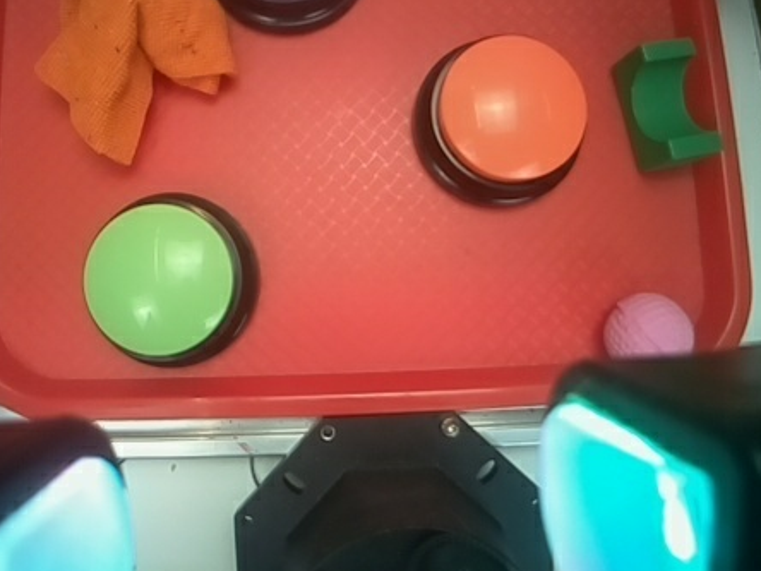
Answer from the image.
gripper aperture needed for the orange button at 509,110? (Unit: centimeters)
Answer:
The estimated width of the orange button at 509,110 is 7.4cm.
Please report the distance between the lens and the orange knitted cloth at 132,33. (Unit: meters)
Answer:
Seen from the camera, the orange knitted cloth at 132,33 lies at a depth of 0.275m.
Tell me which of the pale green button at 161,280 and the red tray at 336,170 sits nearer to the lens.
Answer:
Between the pale green button at 161,280 and the red tray at 336,170, the one that comes first in depth is the pale green button.
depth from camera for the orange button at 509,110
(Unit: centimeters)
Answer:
Relative to the camera, the orange button at 509,110 sits at a depth of 27.1cm.
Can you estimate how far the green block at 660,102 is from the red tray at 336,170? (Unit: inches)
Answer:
The green block at 660,102 lies at a distance from the red tray at 336,170 of about 7.0in.
